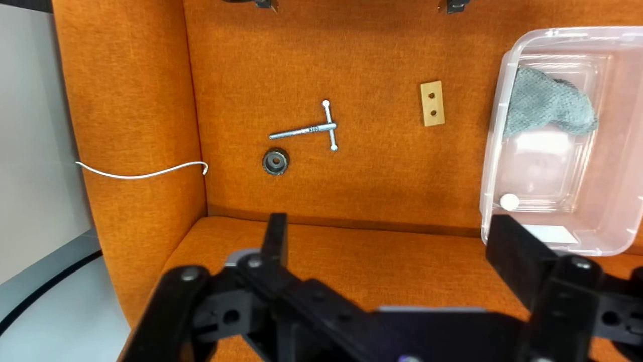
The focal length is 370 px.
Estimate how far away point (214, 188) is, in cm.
90.2
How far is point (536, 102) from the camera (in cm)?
70.3
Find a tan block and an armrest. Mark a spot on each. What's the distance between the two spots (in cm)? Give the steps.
Tan block: at (432, 104), depth ≈ 77.3 cm
Armrest: at (130, 100), depth ≈ 71.9 cm
Difference across the image ≈ 60.5 cm
Depth difference = 77.3 - 71.9 = 5.4 cm
Total distance = √(difference across the image² + depth difference²) = √(60.5² + 5.4²) = 60.7 cm
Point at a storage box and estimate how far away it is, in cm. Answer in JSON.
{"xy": [543, 171], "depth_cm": 79.7}
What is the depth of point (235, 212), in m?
0.917
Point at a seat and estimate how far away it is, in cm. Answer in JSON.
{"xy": [382, 176], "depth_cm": 84.6}
